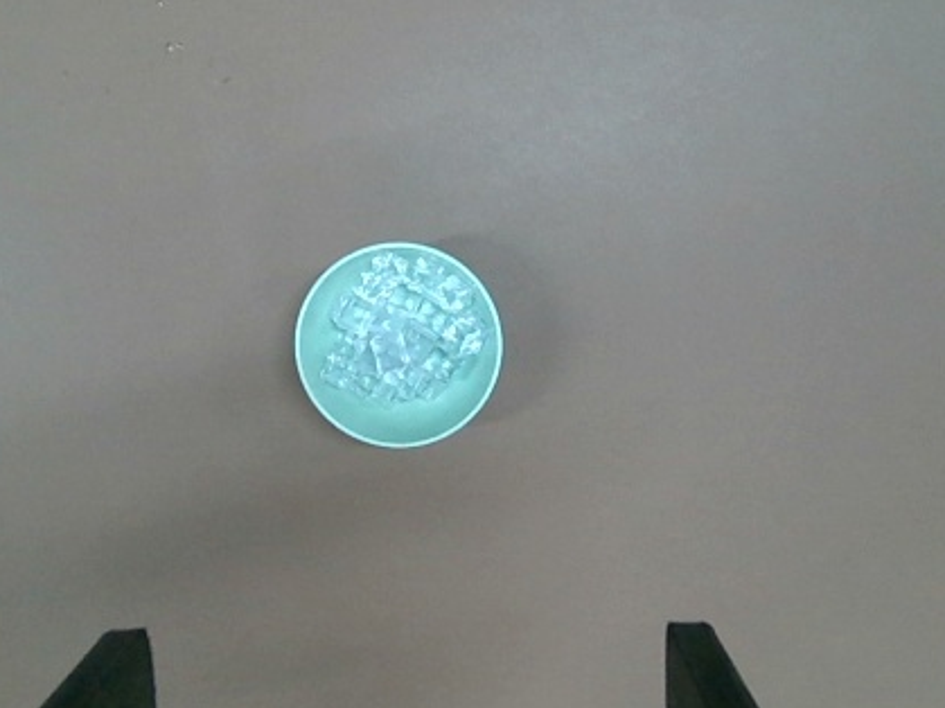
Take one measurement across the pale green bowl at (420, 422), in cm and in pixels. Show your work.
Actual size ~ 13.4 cm
Opposite edges: (296, 346), (501, 346)
Size in the image = 501 - 296 = 205 px
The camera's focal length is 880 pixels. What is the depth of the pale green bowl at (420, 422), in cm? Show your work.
Depth = focal length * actual size / size in the image = 880 * 13.4 / 205 = 57.5 cm
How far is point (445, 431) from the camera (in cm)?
57.0
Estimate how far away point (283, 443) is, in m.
0.62
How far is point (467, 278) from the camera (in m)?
0.56
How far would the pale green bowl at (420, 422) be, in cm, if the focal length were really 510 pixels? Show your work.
Depth = focal length * actual size / size in the image = 510 * 13.4 / 205 = 33.3 cm
